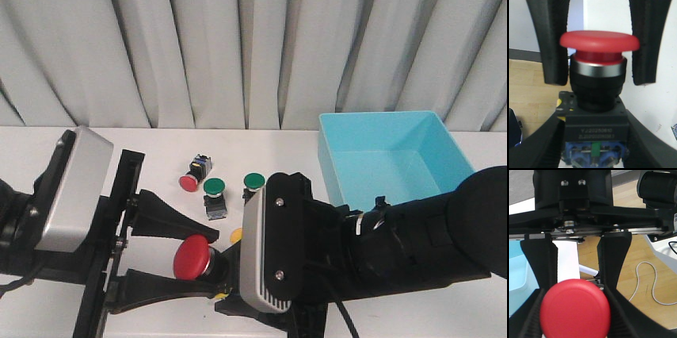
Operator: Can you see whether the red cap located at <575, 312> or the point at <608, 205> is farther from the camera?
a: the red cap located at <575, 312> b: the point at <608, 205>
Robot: b
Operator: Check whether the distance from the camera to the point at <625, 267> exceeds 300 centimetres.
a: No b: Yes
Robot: a
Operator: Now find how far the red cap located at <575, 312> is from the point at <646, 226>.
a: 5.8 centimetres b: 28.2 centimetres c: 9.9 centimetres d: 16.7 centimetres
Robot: c
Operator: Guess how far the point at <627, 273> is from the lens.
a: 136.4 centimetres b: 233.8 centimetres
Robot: a
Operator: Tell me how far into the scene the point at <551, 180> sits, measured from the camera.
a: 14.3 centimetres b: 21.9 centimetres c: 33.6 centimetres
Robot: a
